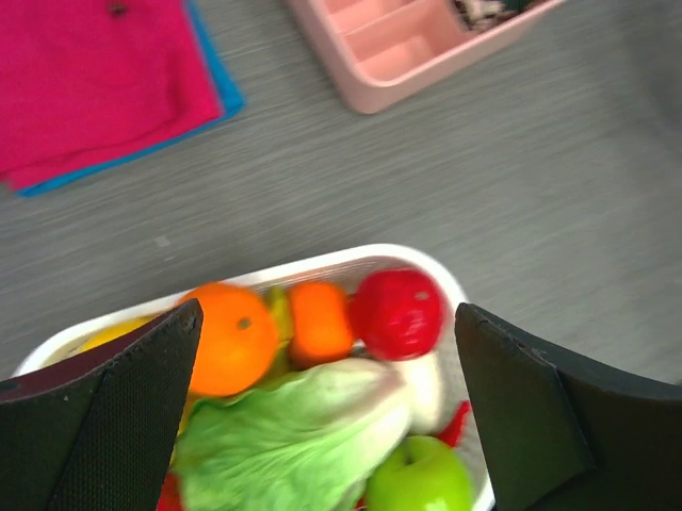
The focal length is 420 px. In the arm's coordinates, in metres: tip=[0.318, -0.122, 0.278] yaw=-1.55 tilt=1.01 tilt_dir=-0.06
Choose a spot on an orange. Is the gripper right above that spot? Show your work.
Orange: pixel (238, 340)
Going straight down, the gripper lands at: (306, 311)
Gap right in the picture ~ -0.045 m
Gap up in the picture ~ -0.018 m
Picture right, in the arm's axes = (cos(yaw), sin(yaw)) = (cos(-1.55), sin(-1.55)) = (0.021, -1.000)
Picture up, in the arm's axes = (-sin(yaw), cos(yaw)) = (1.000, 0.021)
Move = gap right * picture right + gap up * picture up = -0.045 * (0.021, -1.000) + (-0.018) * (1.000, 0.021) = (-0.019, 0.045) m
New position = tip + move = (0.318, -0.122) + (-0.019, 0.045) = (0.299, -0.077) m
Length of the move = sqrt((-0.019)**2 + 0.045**2) = 0.049 m
Lined up (within 0.02 m)? 0.049 >= 0.02, so no
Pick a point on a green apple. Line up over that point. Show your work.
Green apple: pixel (422, 476)
Going straight down, the gripper lands at: (306, 311)
Gap right in the picture ~ 0.079 m
Gap up in the picture ~ -0.115 m
Picture right, in the arm's axes = (cos(yaw), sin(yaw)) = (cos(-1.55), sin(-1.55)) = (0.021, -1.000)
Picture up, in the arm's axes = (-sin(yaw), cos(yaw)) = (1.000, 0.021)
Move = gap right * picture right + gap up * picture up = 0.079 * (0.021, -1.000) + (-0.115) * (1.000, 0.021) = (-0.113, -0.081) m
New position = tip + move = (0.318, -0.122) + (-0.113, -0.081) = (0.205, -0.203) m
Length of the move = sqrt((-0.113)**2 + (-0.081)**2) = 0.139 m
Lined up already (within 0.02 m)? 0.139 >= 0.02, so no
